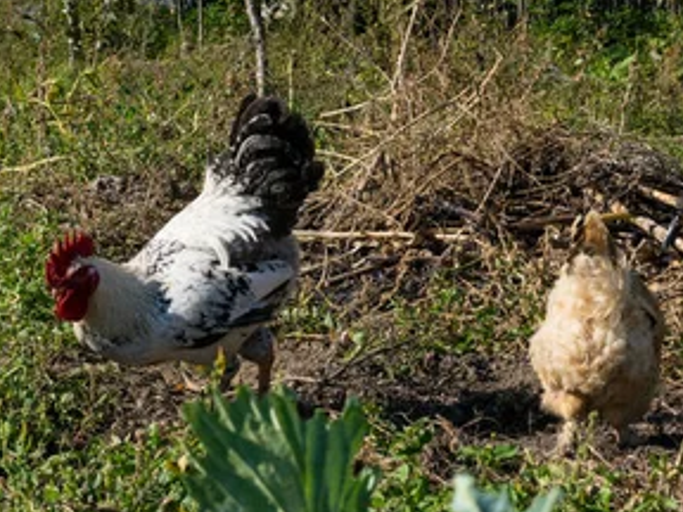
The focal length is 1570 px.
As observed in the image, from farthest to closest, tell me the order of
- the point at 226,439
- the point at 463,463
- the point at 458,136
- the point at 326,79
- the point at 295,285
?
the point at 326,79
the point at 458,136
the point at 295,285
the point at 463,463
the point at 226,439

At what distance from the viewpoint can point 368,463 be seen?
489cm

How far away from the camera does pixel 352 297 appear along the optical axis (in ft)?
23.9

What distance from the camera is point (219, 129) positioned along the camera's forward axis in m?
10.0

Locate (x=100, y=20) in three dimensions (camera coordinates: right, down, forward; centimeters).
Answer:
(-195, -192, 1305)

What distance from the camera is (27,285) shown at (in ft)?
24.3

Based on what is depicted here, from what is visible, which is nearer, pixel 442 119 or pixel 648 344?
pixel 648 344

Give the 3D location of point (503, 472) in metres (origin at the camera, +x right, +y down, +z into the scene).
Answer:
(0.53, 0.71, 5.11)

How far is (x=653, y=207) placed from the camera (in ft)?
25.0

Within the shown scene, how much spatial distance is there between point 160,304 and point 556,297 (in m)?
1.53

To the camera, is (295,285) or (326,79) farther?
(326,79)

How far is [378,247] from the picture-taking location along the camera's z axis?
7.70m

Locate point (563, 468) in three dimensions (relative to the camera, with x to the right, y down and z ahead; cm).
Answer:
(68, 65, 477)

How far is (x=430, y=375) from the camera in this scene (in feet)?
21.0

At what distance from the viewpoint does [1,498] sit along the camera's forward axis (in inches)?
197

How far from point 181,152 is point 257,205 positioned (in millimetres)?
3133

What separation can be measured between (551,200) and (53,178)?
329 centimetres

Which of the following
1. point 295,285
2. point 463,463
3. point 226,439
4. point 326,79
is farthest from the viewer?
point 326,79

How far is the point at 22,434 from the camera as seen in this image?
5535 mm

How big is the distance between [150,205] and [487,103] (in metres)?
2.03

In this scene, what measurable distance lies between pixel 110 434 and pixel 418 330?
161 centimetres

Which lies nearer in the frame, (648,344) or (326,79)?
(648,344)

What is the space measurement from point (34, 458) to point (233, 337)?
1.01 m
